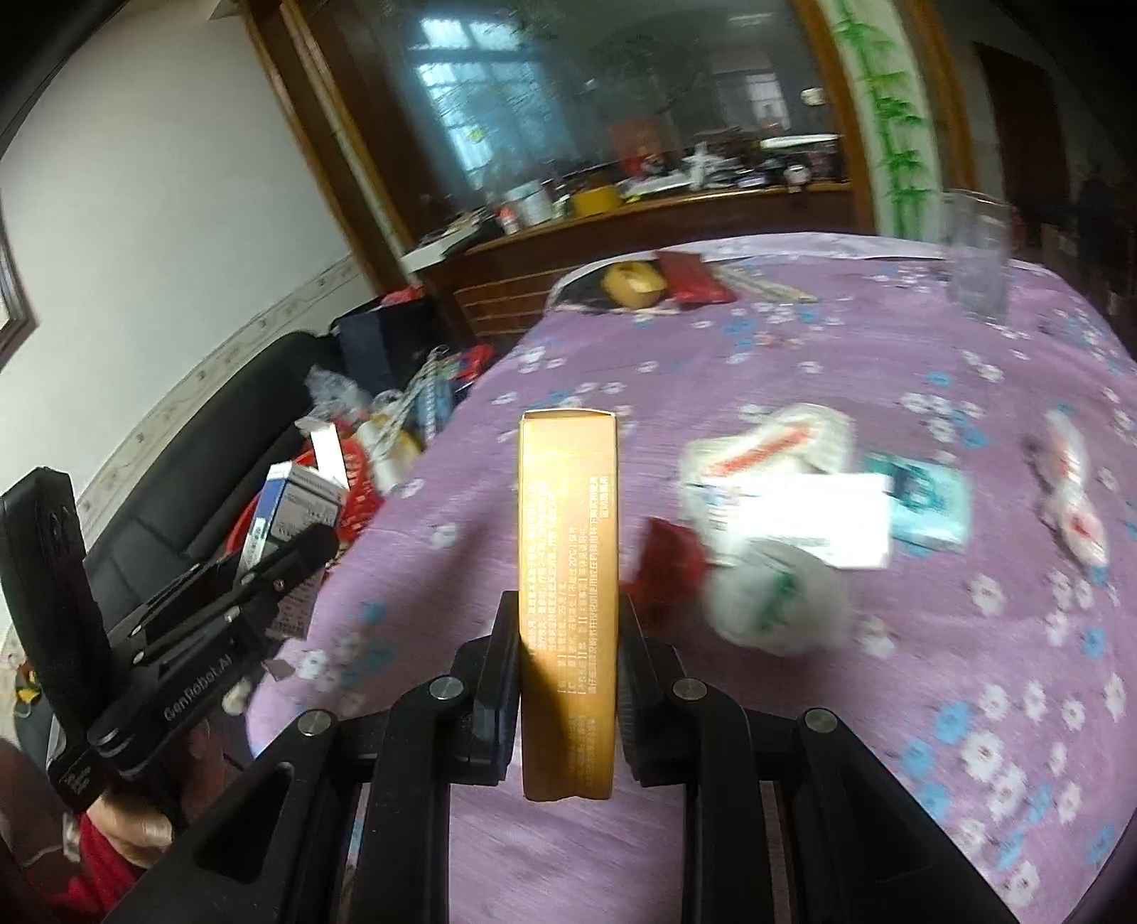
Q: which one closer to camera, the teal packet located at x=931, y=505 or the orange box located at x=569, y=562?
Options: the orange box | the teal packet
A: the orange box
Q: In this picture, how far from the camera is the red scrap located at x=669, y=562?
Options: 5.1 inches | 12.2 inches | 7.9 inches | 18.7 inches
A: 7.9 inches
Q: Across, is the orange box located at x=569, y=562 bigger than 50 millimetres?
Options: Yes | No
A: No
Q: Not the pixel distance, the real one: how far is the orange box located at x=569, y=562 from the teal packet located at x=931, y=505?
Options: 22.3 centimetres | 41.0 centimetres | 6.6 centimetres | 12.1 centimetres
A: 22.3 centimetres
